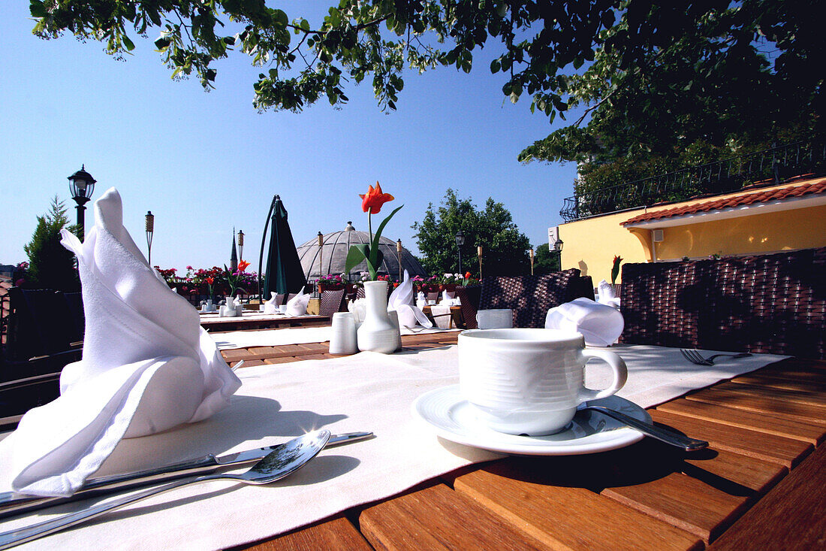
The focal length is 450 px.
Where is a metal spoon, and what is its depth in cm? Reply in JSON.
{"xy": [651, 428], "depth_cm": 27.6}
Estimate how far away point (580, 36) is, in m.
1.015
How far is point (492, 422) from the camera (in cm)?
32.2
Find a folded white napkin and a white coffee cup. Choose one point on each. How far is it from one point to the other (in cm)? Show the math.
Folded white napkin: pixel (587, 321), depth: about 69.2 cm
White coffee cup: pixel (529, 378), depth: about 29.7 cm
Difference in the image plane: about 18.9 cm
Depth difference = 69.2 - 29.7 = 39.5 cm
Total distance = sqrt(difference in the image plane^2 + depth difference^2) = sqrt(18.9^2 + 39.5^2) = 43.8 cm
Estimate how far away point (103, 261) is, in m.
0.387
